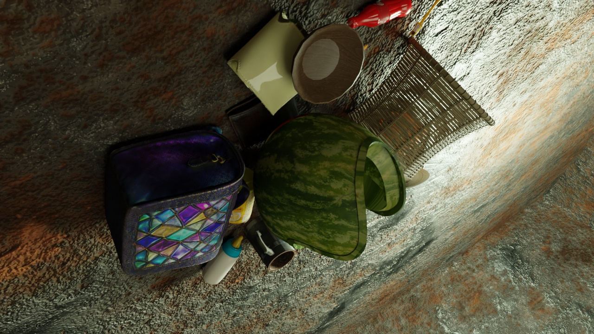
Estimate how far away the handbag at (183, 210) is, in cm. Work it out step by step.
Opposite edges: (174, 133), (174, 269)
Real size ≈ 21.8 cm
Size in pixels = 269 − 133 = 136 px
Focal length ≈ 430 px
Depth = focal length × real size / size in pixels = 430 × 21.8 / 136 = 68.9 cm
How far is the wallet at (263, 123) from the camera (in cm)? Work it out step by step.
Opposite edges: (233, 129), (295, 97)
Real size ≈ 12.1 cm
Size in pixels = √((295 − 233)² + (129 − 97)²) = 70 px
Depth = focal length × real size / size in pixels = 430 × 12.1 / 70 = 74.3 cm
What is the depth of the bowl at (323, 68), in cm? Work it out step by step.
Opposite edges: (329, 24), (328, 102)
Real size ≈ 11.1 cm
Size in pixels = √((329 − 328)² + (102 − 24)²) = 78 px
Depth = focal length × real size / size in pixels = 430 × 11.1 / 78 = 61.2 cm
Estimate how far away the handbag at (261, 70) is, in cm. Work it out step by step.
Opposite edges: (244, 84), (301, 29)
Real size ≈ 11.8 cm
Size in pixels = √((301 − 244)² + (84 − 29)²) = 79 px
Depth = focal length × real size / size in pixels = 430 × 11.8 / 79 = 64.2 cm
